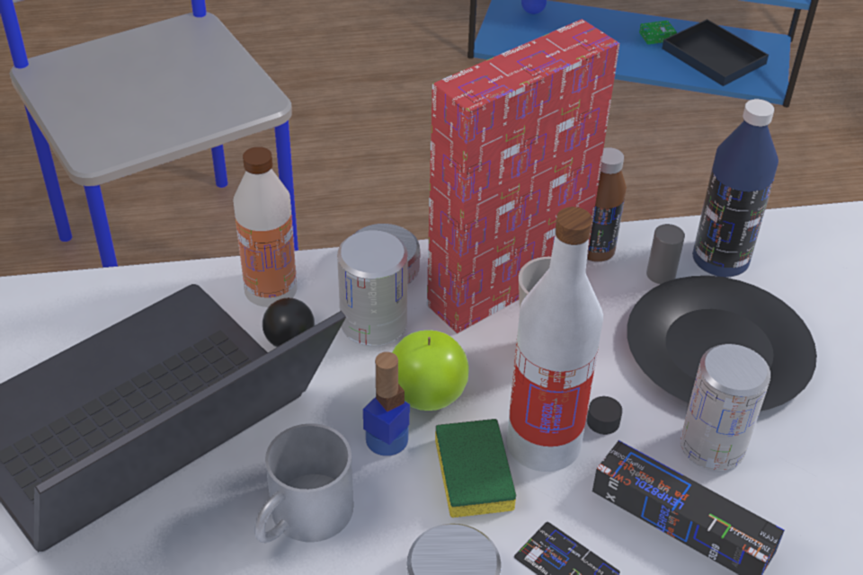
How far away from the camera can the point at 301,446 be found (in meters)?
1.152

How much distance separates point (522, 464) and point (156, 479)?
14.13 inches

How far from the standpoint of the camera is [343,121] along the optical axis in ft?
9.951

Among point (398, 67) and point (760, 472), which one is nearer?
point (760, 472)

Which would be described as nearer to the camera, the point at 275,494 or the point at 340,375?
the point at 275,494

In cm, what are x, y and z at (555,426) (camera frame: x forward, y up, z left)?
(114.8, -13.2, -11.8)

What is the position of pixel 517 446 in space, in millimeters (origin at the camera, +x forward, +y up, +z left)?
(1193, -158, -85)

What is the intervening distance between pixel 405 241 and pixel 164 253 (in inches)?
55.24

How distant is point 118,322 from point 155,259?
137.3cm

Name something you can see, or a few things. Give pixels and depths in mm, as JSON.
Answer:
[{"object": "bottle", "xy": [608, 207], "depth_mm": 1359}, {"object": "mug", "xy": [307, 469], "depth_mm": 1179}]

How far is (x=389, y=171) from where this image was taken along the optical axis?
289.6cm

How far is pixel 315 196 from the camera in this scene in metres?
2.823

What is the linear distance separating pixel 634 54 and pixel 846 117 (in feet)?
1.885

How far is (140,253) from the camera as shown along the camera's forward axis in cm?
267.0

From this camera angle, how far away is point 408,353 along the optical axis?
121.0 cm

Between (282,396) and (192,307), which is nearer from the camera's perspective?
(282,396)

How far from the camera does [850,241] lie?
57.26 inches

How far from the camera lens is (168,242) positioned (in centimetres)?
269.9
